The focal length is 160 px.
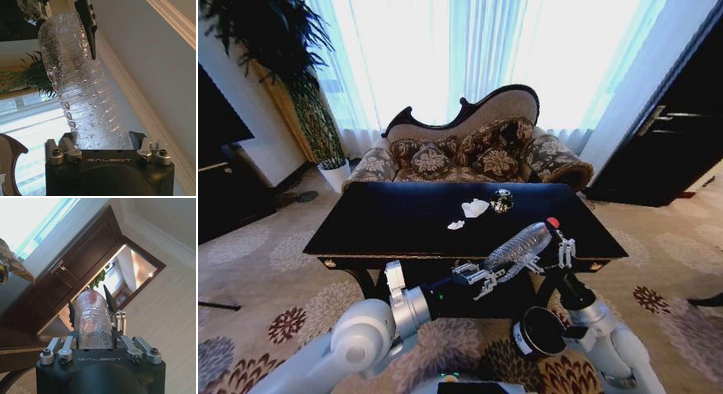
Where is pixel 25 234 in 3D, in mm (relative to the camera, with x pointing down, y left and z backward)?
(-1065, 1261, -2712)

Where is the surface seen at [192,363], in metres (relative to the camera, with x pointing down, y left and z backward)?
(0.855, -1.204, -2.106)

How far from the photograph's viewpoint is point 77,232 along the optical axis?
89.19 inches

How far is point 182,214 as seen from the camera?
211.2cm

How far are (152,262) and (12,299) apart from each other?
2444 mm

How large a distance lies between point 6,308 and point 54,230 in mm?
2209

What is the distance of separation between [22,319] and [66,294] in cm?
224.2

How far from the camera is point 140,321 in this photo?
242.7cm

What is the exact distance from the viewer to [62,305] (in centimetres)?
286.6

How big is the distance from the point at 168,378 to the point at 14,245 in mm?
3111

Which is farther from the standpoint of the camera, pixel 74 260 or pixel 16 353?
pixel 74 260

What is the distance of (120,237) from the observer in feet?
9.029

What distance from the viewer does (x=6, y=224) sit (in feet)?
7.672

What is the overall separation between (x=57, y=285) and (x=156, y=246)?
1708 millimetres

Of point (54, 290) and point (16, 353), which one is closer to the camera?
point (16, 353)

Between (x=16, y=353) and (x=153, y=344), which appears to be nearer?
(x=16, y=353)

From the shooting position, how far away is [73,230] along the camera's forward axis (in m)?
2.293

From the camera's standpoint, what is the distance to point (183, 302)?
2339mm

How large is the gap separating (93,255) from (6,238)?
1.424 metres

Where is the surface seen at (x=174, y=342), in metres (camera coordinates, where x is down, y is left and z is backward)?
(0.633, -1.026, -2.230)

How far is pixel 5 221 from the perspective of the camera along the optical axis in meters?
2.300
